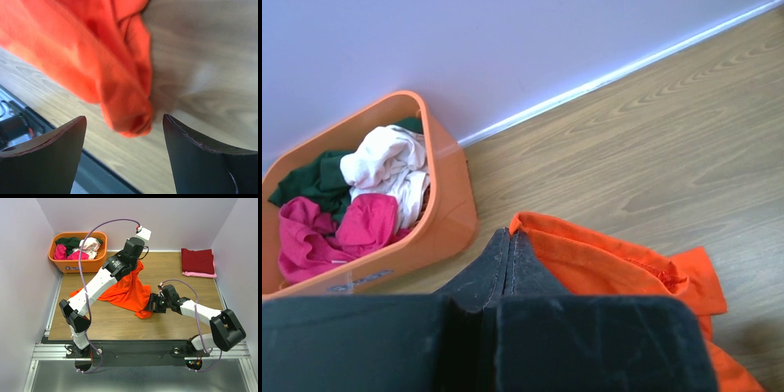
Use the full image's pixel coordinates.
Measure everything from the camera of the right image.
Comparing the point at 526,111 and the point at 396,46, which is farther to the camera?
the point at 526,111

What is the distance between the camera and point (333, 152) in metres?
0.60

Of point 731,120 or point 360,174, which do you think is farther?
point 360,174

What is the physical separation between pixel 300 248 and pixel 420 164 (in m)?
0.25

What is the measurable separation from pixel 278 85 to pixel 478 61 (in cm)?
30.5

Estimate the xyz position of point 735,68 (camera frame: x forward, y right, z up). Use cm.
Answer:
(50.4, 33.5, 21.0)

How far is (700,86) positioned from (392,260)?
0.56 m

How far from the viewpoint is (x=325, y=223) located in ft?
2.03

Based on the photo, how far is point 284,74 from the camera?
18.36 inches

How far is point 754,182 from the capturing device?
44.2 centimetres

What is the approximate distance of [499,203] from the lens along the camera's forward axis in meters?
0.58

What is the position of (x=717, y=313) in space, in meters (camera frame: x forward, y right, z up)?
(0.405, 0.246, -0.145)

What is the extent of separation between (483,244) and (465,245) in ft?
0.11

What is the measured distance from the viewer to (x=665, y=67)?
21.63 inches

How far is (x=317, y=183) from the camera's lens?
24.90 inches

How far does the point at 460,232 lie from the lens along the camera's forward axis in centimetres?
51.5

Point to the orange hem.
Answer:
(604, 261)
